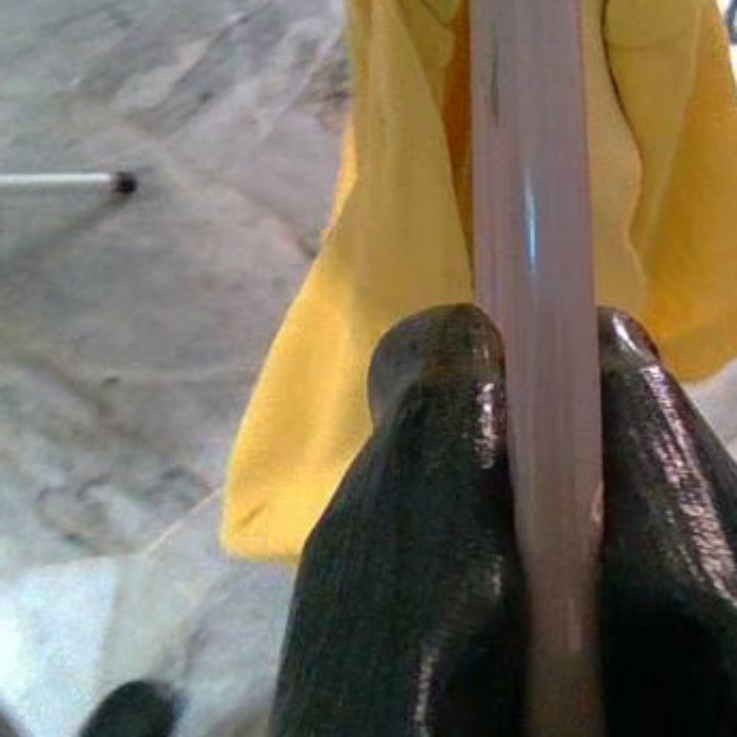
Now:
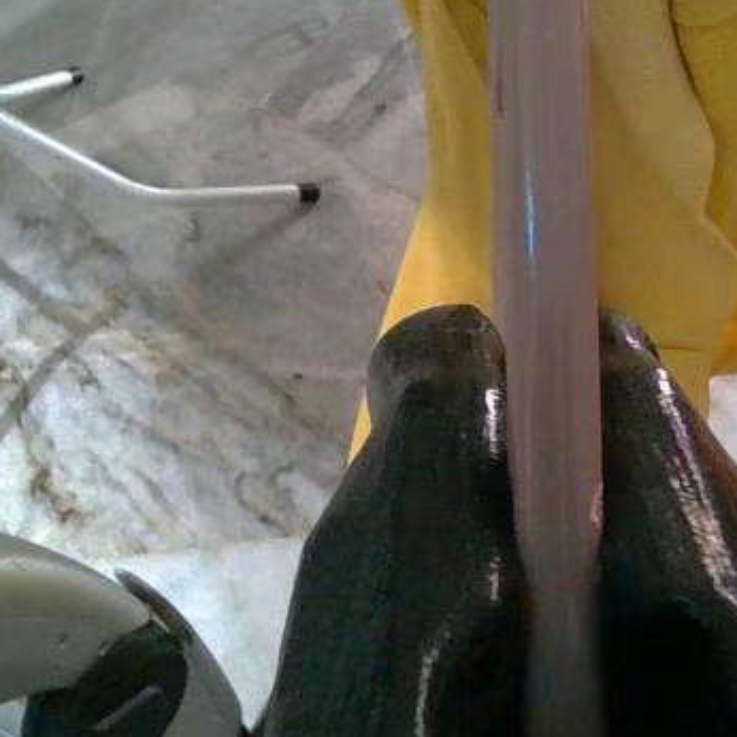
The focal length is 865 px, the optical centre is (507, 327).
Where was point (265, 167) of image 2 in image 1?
[73, 155]
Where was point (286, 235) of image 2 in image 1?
[98, 228]
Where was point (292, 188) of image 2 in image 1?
[106, 178]
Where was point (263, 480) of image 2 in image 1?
[70, 495]
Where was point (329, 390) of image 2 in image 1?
[147, 395]
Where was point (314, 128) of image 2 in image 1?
[131, 115]
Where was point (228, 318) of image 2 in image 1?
[31, 318]
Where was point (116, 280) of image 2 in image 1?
out of view
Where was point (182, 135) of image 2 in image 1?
out of view
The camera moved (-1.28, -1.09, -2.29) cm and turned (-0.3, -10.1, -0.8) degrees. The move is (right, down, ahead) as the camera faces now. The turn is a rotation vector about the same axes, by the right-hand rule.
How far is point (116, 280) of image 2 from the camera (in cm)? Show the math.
In image 1: out of view, so can't triangulate
Estimated depth ~ 112.8 cm
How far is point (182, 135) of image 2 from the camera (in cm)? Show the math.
In image 1: out of view, so can't triangulate
Estimated depth ~ 129.3 cm
